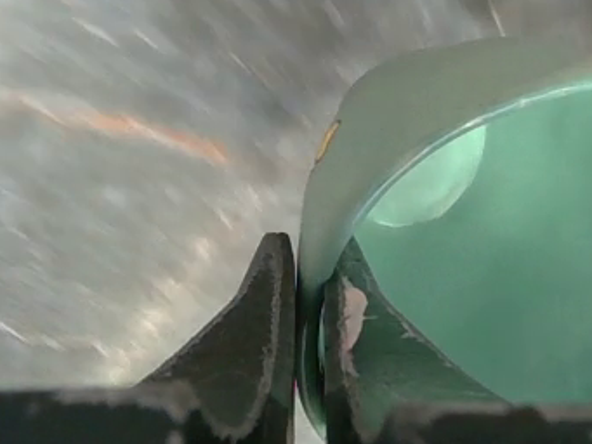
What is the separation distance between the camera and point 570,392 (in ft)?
0.523

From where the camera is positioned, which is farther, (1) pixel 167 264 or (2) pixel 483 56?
(1) pixel 167 264

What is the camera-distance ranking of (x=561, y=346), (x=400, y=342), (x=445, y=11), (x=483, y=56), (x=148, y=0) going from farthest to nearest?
(x=445, y=11)
(x=148, y=0)
(x=561, y=346)
(x=483, y=56)
(x=400, y=342)

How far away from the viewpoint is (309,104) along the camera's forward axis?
0.270 metres

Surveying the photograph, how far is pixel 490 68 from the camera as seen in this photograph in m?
0.129

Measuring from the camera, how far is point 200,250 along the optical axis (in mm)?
280

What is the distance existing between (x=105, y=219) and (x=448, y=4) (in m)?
0.146

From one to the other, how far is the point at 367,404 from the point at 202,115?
0.201 meters

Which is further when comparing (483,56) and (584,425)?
(483,56)

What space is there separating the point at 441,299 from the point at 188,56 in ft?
0.419

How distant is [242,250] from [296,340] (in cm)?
19.0

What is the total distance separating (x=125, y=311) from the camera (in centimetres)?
28.2

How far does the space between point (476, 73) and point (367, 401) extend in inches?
2.92

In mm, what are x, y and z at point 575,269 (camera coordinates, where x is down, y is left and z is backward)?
(11, -63, -167)

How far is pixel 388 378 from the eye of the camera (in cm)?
8.2

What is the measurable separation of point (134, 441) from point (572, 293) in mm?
149

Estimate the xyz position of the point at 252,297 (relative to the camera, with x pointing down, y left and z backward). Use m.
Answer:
(0.011, 0.006, -0.112)

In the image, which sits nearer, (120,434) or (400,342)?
(120,434)

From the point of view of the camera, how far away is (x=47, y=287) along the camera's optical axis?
27.2cm

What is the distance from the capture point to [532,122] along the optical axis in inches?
6.72

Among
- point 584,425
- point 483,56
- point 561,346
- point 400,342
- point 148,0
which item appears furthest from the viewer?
point 148,0

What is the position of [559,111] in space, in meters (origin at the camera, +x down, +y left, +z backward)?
(-0.024, -0.059, -0.163)

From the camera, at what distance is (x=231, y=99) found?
0.263 m
